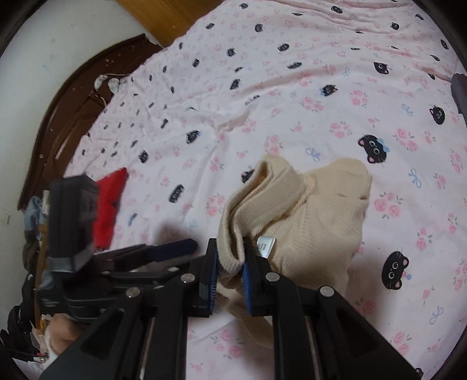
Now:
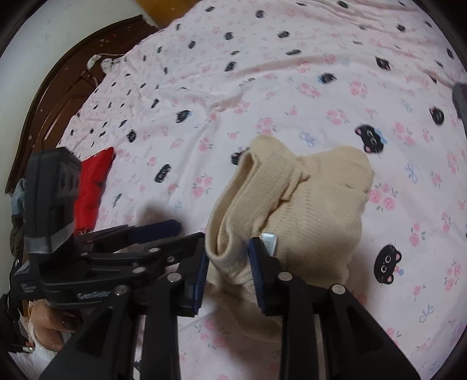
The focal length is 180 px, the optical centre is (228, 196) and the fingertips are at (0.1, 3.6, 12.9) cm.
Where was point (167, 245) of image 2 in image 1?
[185, 265]
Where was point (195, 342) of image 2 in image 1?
[211, 352]
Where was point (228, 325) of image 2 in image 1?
[242, 336]
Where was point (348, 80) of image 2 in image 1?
[349, 90]
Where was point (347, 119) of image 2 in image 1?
[350, 131]
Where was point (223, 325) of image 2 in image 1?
[238, 336]
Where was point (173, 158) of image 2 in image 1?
[185, 178]
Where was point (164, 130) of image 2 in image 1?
[175, 150]
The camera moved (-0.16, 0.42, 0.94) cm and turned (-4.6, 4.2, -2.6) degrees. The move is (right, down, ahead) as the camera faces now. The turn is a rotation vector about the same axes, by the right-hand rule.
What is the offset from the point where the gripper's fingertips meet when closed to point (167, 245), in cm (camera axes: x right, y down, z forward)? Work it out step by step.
Same point in image 1: (185, 265)
Lens distortion: small
Without the rotation = (185, 265) rotated by (4.6, -4.2, 2.6) degrees = (169, 248)
Shift in y = 248 - 245 = 3 px, too small to triangulate
Depth ≈ 12.1 cm
Right of the camera ≈ -4.4 cm
Down from the camera ≈ 3.5 cm
Offset = (right, down, depth) - fingertips = (-4.4, 3.5, 12.1) - (0.1, 3.6, 12.9) = (-4.5, -0.1, -0.8) cm
Would the fingertips close on that exact spot? maybe
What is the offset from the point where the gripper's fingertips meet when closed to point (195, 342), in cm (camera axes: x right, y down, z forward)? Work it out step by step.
Same point in image 1: (211, 352)
Lens distortion: too large to triangulate
Depth ≈ 12.1 cm
Right of the camera ≈ -3.0 cm
Down from the camera ≈ 13.1 cm
Offset = (right, down, depth) - fingertips = (-3.0, 13.1, 12.1) - (0.1, 3.6, 12.9) = (-3.1, 9.5, -0.8) cm
Would the fingertips close on that exact spot? no
